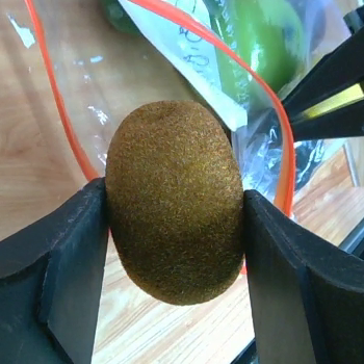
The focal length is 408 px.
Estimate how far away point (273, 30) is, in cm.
23.9
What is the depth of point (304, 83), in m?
0.210
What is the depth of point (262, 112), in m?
0.218
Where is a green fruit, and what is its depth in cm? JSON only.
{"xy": [261, 38], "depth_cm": 23.1}
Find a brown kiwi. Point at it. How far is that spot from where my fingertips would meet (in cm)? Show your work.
Where the fingertips would meet: pixel (176, 196), depth ≈ 14.9 cm
Brown kiwi: pixel (175, 198), depth ≈ 12.1 cm
Forward = object depth − fingertip depth = 12.1 − 14.9 = -2.8 cm
Right of the fingertips ≈ 0.0 cm
Down from the fingertips ≈ -0.3 cm
Straight-line distance = √(forward² + right² + down²) = √((-2.8)² + 0.0² + (-0.3)²) = 2.8 cm
